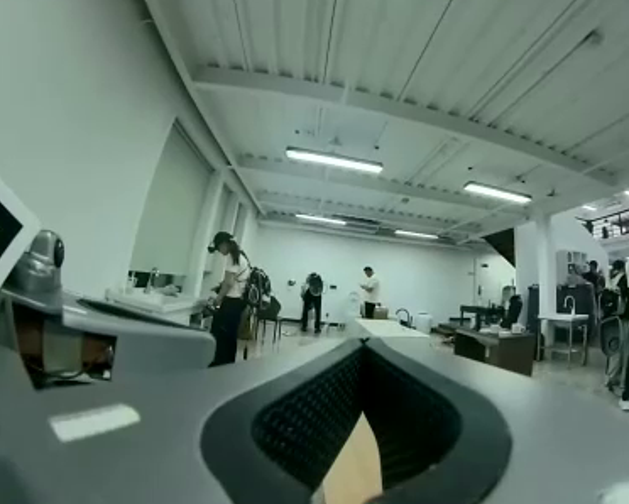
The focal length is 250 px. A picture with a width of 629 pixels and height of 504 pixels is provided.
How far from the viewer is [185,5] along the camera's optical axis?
1298 mm

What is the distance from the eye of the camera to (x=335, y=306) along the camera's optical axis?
4.925 metres

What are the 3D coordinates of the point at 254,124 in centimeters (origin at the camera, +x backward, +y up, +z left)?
(-282.0, 148.1, 75.6)

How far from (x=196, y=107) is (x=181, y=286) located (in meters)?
2.369

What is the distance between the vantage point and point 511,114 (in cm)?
168.8

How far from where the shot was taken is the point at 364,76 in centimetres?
178.0

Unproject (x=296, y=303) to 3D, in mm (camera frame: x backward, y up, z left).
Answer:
(-4965, -984, 347)

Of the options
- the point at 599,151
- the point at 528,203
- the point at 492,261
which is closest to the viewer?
the point at 599,151

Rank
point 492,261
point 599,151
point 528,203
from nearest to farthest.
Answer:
point 599,151 → point 528,203 → point 492,261

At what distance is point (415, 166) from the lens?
3120 millimetres

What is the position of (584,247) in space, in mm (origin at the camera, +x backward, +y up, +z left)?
(-3387, -129, -5250)

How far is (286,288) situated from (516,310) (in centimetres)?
411.1

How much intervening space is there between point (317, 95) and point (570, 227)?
5256 mm

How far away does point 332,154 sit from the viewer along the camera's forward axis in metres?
2.692

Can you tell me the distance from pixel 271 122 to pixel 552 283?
482.4 cm

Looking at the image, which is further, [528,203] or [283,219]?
[283,219]

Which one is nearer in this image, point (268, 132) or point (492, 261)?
point (268, 132)

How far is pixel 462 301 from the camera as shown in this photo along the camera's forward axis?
4.624 m

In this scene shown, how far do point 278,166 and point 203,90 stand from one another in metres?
1.649

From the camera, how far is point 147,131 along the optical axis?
6.212 ft

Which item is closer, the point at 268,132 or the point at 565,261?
the point at 268,132

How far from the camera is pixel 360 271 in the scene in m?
4.896

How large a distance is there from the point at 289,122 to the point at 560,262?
516.0cm
